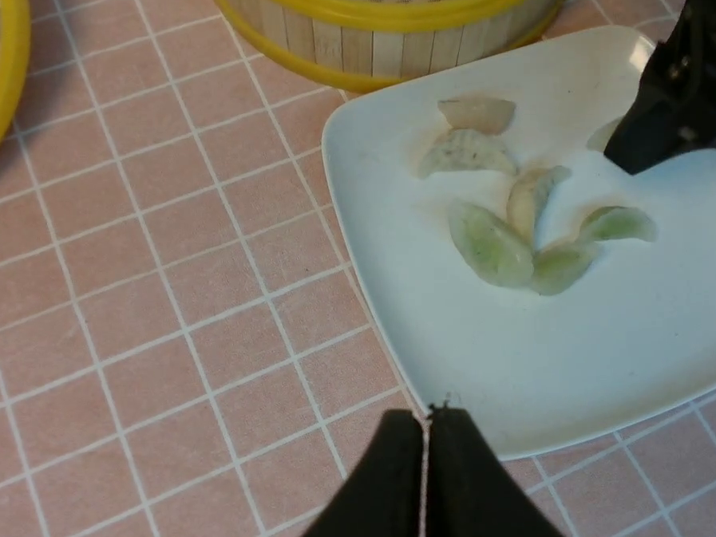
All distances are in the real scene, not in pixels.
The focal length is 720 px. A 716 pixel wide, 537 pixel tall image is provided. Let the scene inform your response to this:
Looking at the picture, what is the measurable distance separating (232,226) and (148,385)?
0.333 ft

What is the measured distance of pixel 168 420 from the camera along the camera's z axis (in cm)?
38.4

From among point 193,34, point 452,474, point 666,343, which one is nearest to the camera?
point 452,474

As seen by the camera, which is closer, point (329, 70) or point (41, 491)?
point (41, 491)

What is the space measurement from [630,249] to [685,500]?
14.4 cm

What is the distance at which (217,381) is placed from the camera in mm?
392

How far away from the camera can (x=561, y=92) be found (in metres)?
0.46

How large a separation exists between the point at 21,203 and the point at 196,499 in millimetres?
200

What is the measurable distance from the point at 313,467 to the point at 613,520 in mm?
158

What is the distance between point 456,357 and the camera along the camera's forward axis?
39.3cm

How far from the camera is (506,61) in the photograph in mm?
454

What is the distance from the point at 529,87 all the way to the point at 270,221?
0.19 m

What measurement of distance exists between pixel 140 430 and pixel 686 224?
33.3cm

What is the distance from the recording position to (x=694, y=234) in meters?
0.42

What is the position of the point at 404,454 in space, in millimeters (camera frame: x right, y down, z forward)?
(6, 25, 95)

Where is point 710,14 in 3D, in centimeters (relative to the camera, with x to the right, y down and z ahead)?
(15.2, -11.0, 30.6)

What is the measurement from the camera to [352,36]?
16.55 inches

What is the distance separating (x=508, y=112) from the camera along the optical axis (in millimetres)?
449

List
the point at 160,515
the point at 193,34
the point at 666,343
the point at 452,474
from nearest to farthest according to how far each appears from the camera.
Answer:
the point at 452,474, the point at 160,515, the point at 666,343, the point at 193,34

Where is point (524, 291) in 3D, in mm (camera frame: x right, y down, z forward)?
(95, 13, 408)

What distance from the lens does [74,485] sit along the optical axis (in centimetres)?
37.1

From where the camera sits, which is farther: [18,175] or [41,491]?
[18,175]

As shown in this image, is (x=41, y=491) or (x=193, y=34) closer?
(x=41, y=491)
